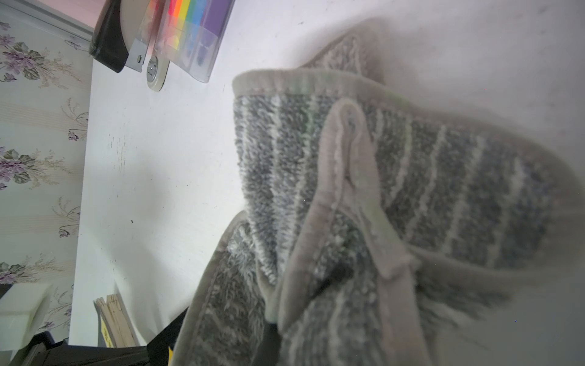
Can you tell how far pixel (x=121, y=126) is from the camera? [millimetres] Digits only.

321

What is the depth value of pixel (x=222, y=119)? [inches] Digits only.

6.5

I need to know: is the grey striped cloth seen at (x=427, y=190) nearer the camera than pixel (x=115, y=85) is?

Yep

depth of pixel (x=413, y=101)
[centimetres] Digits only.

8.0

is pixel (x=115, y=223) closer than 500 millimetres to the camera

Yep

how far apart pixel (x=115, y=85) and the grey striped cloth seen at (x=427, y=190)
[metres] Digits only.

0.472

